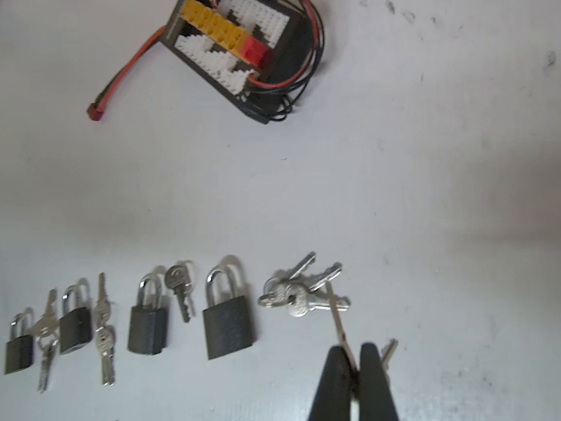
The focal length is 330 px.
- Please report the distance between the lens and point x=309, y=165.
- 20.3 centimeters
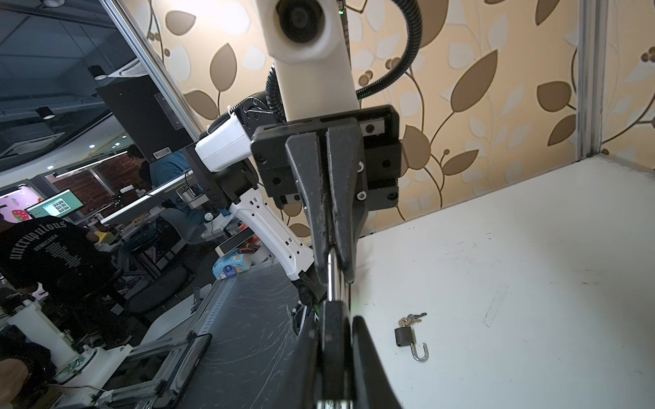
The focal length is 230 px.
- Please report the distance between the lens and point x=249, y=214.
- 45.4 centimeters
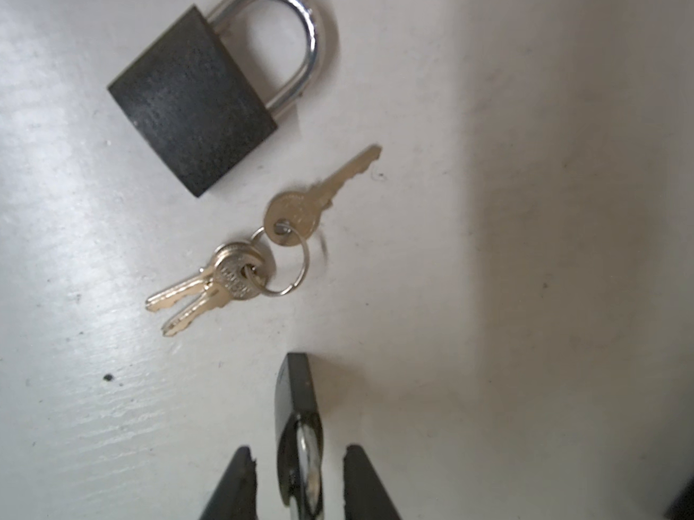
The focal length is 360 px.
- Please report the distance between the lens and point x=622, y=347.
- 14.9 centimeters
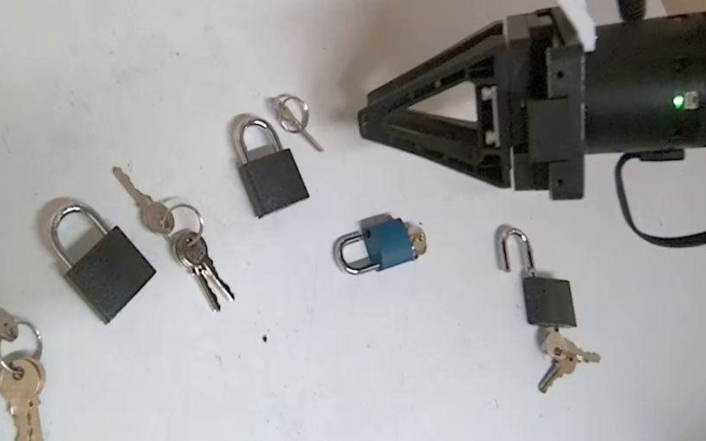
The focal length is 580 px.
- Please report the distance between the lens and point x=260, y=67.
- 33.5 centimeters
